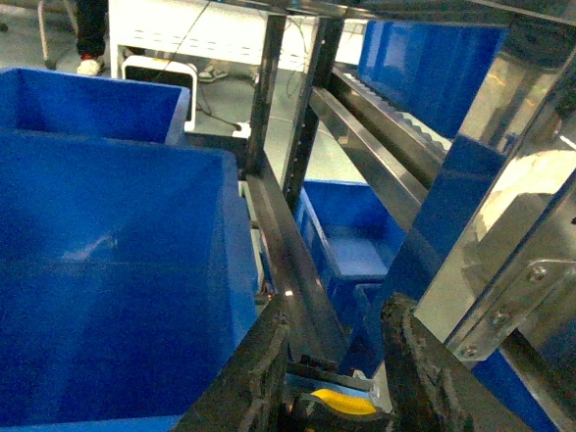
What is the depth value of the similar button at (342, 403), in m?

It's about 0.087 meters away.

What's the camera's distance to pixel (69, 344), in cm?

Roughly 41.2 centimeters from the viewpoint.

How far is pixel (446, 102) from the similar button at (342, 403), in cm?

~61.2 centimeters

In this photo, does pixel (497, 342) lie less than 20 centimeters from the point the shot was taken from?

no

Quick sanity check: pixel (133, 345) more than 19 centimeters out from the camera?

yes

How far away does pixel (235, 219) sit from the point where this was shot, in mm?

It's roughly 346 millimeters from the lens.

